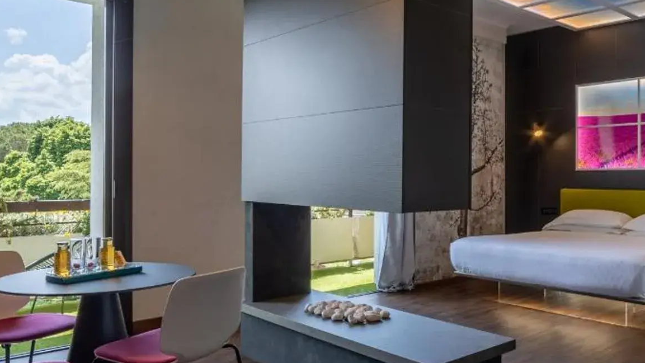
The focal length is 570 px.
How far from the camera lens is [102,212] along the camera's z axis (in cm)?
433

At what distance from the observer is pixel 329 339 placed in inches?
116

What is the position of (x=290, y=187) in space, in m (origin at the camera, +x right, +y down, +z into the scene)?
(-0.16, 0.03, 3.38)

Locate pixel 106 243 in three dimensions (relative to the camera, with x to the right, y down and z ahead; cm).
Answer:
(-97, 28, 287)

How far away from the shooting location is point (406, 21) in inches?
101

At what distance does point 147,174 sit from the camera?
4434 millimetres

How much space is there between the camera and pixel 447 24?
2733 mm

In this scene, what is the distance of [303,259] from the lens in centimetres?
386

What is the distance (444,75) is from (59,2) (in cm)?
290

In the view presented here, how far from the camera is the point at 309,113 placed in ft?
10.6

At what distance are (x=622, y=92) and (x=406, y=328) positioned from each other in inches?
172

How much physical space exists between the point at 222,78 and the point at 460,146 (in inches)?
99.2

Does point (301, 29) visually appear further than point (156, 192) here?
No

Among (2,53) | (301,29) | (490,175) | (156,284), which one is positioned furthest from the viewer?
(490,175)

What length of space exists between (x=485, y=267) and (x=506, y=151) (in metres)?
2.33

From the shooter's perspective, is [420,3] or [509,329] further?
[509,329]

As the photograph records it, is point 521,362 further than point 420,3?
Yes

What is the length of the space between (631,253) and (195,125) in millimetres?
3489

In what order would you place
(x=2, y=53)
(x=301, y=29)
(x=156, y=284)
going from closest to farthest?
(x=156, y=284), (x=301, y=29), (x=2, y=53)

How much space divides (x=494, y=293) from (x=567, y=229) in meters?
1.07

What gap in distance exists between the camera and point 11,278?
2.61 meters

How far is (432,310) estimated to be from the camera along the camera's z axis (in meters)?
4.85

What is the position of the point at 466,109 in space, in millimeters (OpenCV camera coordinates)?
(752, -371, 2850)
